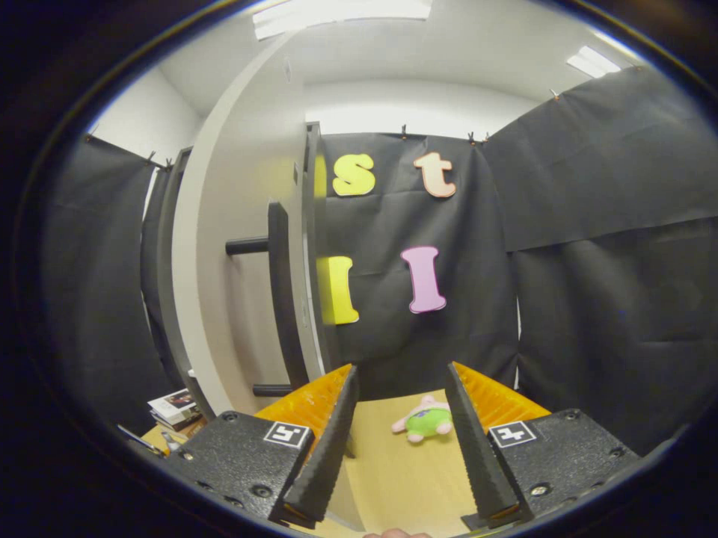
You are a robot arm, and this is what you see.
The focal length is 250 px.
Q1. Could you tell me how far apart the surface at (402, 122) and the surface at (525, 280) really are, in mm? Roughly is fine.
A1. 1186 millimeters.

Q2. Which one is closer up, the surface at (522, 344) or the surface at (235, 343)?
A2. The surface at (235, 343).

Q3. Distance of the surface at (525, 280) from camera < 1300 millimeters?
A3. Yes.

Q4. How far into the scene is the surface at (482, 172), counting from the camera, in mm? Roughly is fine.
A4. 1061 millimeters.

